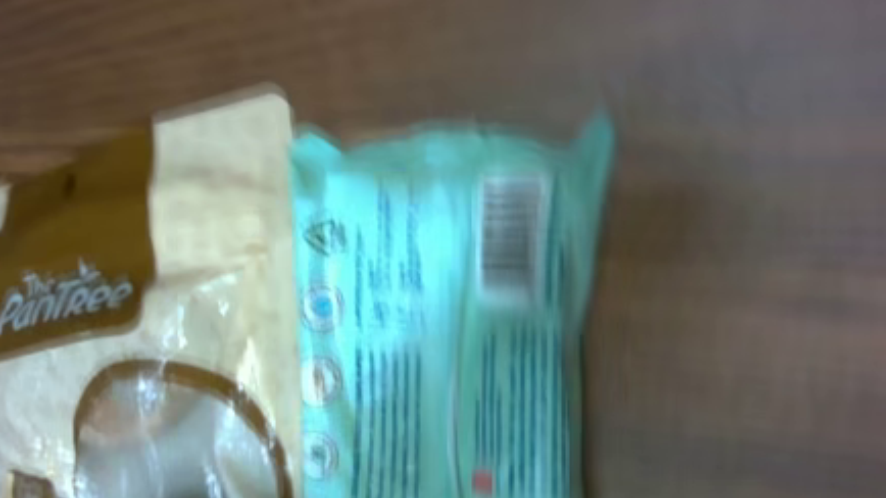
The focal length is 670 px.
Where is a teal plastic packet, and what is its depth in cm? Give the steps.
Location: (448, 215)
Edges: (303, 389), (580, 389)
Span in the image = 580 - 303 = 277 px
True span: about 6.7 cm
Depth = focal length * true span / span in the image = 670 * 6.7 / 277 = 16.2 cm
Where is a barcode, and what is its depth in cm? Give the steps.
Location: (511, 247)
Edges: (509, 298), (515, 176)
Span in the image = sqrt((515 - 509)^2 + (298 - 176)^2) = 122 px
True span: about 2.7 cm
Depth = focal length * true span / span in the image = 670 * 2.7 / 122 = 14.8 cm
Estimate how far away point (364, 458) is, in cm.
16.5
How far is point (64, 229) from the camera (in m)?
0.20
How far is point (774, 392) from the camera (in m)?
0.15
